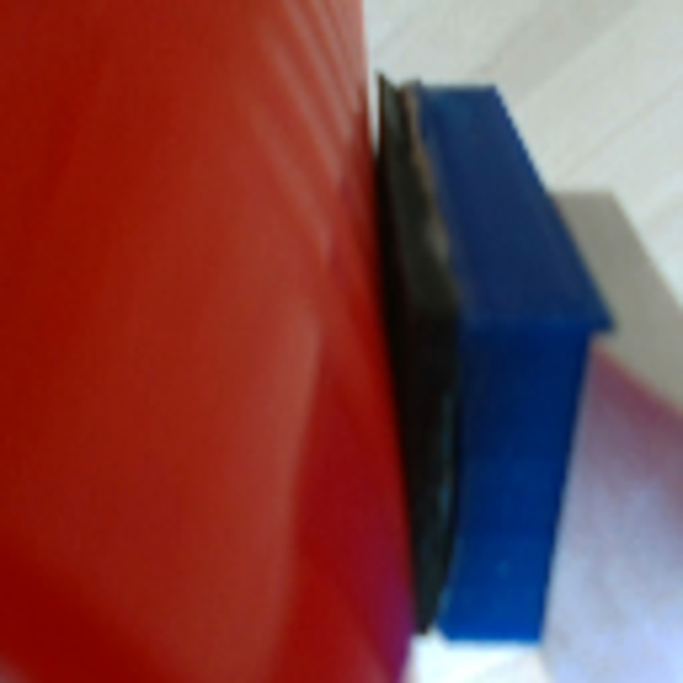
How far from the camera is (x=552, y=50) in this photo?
11.8 centimetres

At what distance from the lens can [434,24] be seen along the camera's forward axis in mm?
115

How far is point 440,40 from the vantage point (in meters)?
0.116

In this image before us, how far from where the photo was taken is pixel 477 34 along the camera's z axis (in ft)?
0.381
